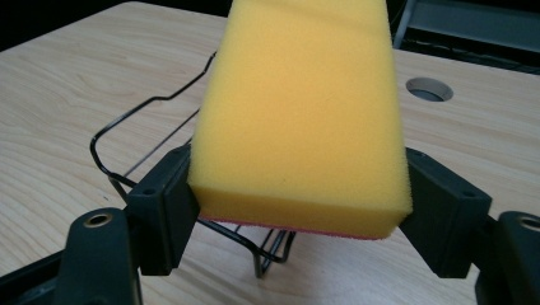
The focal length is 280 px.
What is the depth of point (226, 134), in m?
0.083
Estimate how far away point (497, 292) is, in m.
0.062
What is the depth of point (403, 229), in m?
0.086
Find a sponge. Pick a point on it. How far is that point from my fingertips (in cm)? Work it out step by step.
Where the fingertips would meet: pixel (291, 168), depth ≈ 11.2 cm
Sponge: pixel (298, 168), depth ≈ 8.0 cm
Ahead = object depth − fingertip depth = 8.0 − 11.2 = -3.2 cm
Right of the fingertips ≈ 0.0 cm
Down from the fingertips ≈ -0.2 cm
Straight-line distance = √(ahead² + right² + down²) = √((-3.2)² + 0.0² + (-0.2)²) = 3.2 cm
